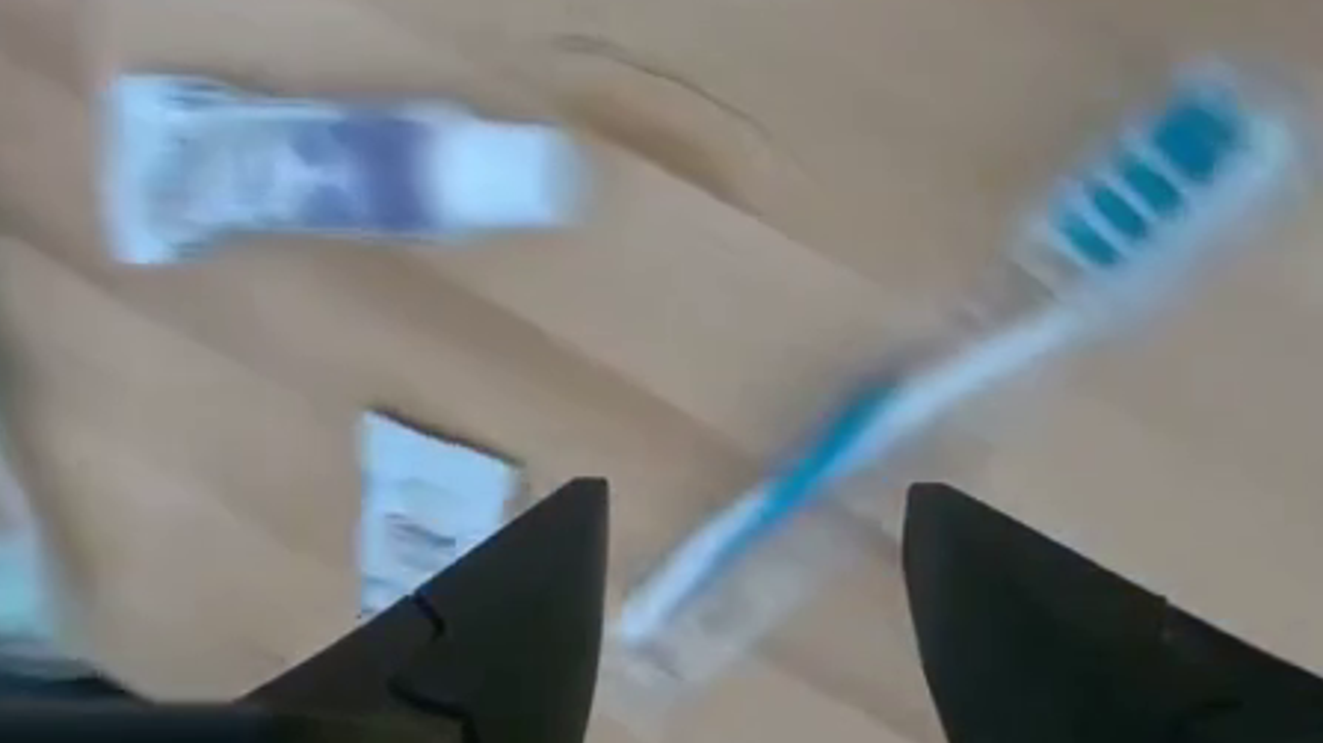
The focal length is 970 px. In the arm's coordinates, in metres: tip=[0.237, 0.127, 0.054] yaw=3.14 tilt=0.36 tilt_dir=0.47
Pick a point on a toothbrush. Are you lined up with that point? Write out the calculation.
Toothbrush: at (933, 407)
Going straight down, the gripper lands at: (871, 277)
Error right in the picture ≈ 0.014 m
Error up in the picture ≈ -0.020 m
Picture right, in the arm's axes = (cos(yaw), sin(yaw)) = (cos(3.14), sin(3.14)) = (-1.000, 0.002)
Picture up, in the arm's axes = (-sin(yaw), cos(yaw)) = (-0.002, -1.000)
Move = error right × picture right + error up × picture up = 0.014 × (-1.000, 0.002) + (-0.020) × (-0.002, -1.000) = (-0.014, 0.020) m
Goal = tip + move = (0.237, 0.127) + (-0.014, 0.020) = (0.223, 0.147) m
Distance to move = √((-0.014)² + 0.020²) = 0.024 m
Lined up (within 0.02 m)? 0.024 ≥ 0.02, so no
